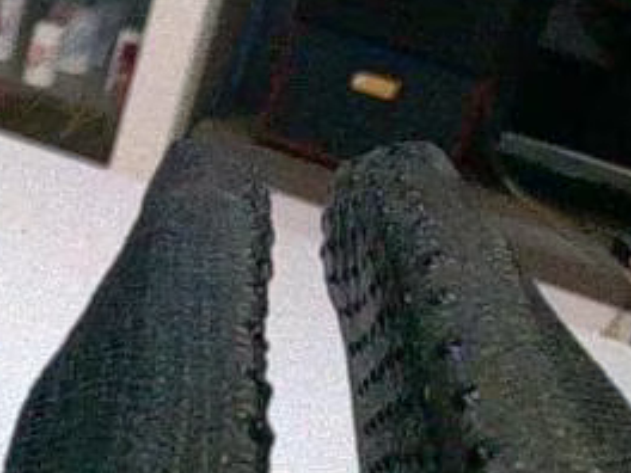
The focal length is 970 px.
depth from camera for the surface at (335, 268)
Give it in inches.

About 3.8 inches.

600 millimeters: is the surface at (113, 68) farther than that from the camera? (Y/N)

Y.

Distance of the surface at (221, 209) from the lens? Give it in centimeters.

About 8.2 centimeters.

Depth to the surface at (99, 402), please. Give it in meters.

About 0.063 meters.

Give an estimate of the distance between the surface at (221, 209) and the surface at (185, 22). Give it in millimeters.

About 981 millimeters.

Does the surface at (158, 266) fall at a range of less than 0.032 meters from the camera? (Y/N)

N.

